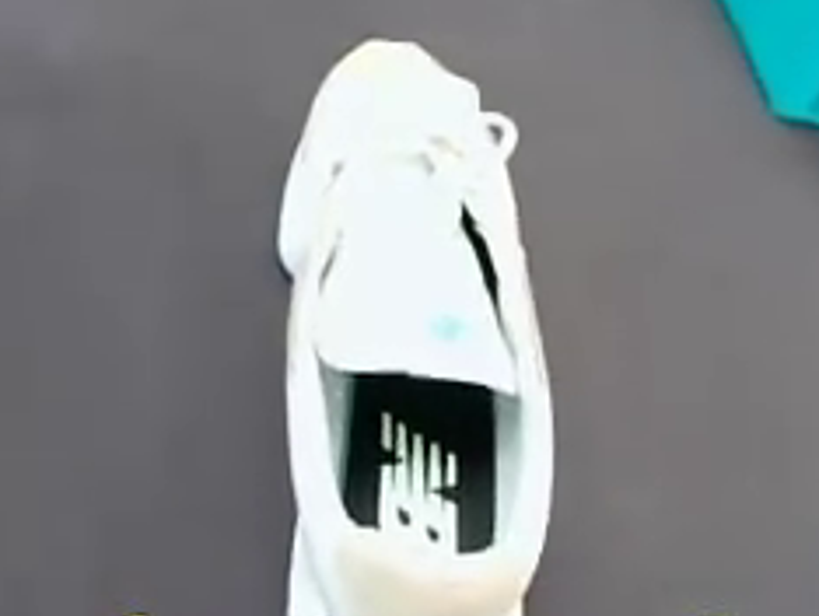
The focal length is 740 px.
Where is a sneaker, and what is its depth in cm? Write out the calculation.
Position in the image: (411, 330)
Endpoints: (283, 365), (542, 361)
Apparent size = √((542 - 283)² + (365 - 361)²) = 259 px
Real size ≈ 8.9 cm
Distance from the camera = focal length × real size / apparent size = 740 × 8.9 / 259 = 25.4 cm
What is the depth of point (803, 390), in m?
0.358
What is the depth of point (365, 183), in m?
0.268
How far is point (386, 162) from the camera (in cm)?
27.5
